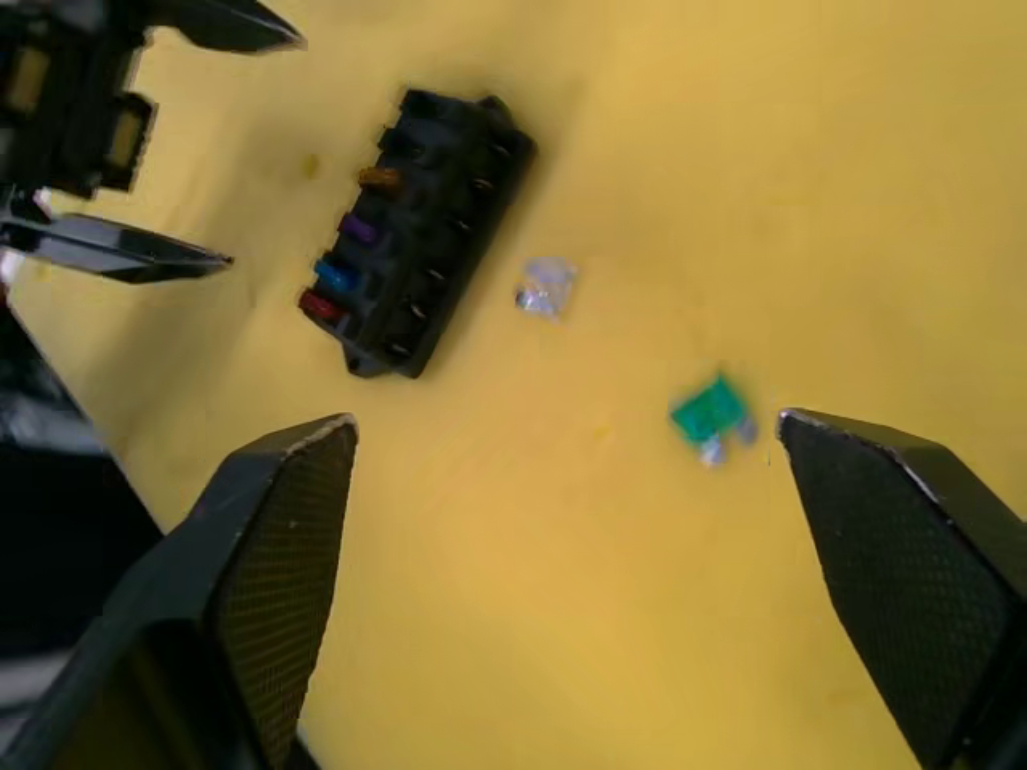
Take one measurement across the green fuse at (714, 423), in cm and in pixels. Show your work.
True size ≈ 1.7 cm
Endpoints: (690, 442), (743, 403)
Size in the image = √((743 - 690)² + (442 - 403)²) = 66 px
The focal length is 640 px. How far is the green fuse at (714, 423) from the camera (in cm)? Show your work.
Distance from the camera = focal length × true size / size in the image = 640 × 1.7 / 66 = 16.5 cm
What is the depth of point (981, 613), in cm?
6.0
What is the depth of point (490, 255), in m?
0.217
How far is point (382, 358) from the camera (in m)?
0.212
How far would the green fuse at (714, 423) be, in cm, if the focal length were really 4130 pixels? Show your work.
Distance from the camera = focal length × true size / size in the image = 4130 × 1.7 / 66 = 106.4 cm
